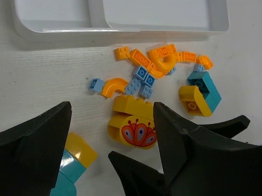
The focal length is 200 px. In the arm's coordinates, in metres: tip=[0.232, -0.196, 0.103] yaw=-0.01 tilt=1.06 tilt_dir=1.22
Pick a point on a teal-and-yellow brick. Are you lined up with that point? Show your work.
Teal-and-yellow brick: pixel (72, 162)
Spot straight below the gripper: (73, 103)
Offset right in the image ≈ -0.010 m
Offset up in the image ≈ -0.060 m
Image right, in the arm's axes = (cos(yaw), sin(yaw)) = (cos(-0.01), sin(-0.01)) = (1.000, -0.010)
Image up, in the arm's axes = (-sin(yaw), cos(yaw)) = (0.010, 1.000)
Move = offset right * image right + offset up * image up = -0.010 * (1.000, -0.010) + (-0.060) * (0.010, 1.000) = (-0.011, -0.060) m
Target = tip + move = (0.232, -0.196) + (-0.011, -0.060) = (0.221, -0.256) m
Length of the move = sqrt((-0.011)^2 + (-0.060)^2) = 0.061 m
Lined up (within 0.02 m)? 0.061 >= 0.02, so no
